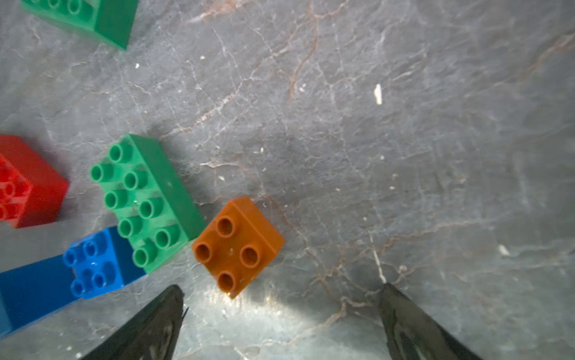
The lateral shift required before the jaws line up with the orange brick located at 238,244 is 2 cm left.
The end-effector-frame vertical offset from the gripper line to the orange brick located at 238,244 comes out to 2 cm up.
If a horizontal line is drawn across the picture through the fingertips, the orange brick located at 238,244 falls above it.
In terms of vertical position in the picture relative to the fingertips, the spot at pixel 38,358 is further down.
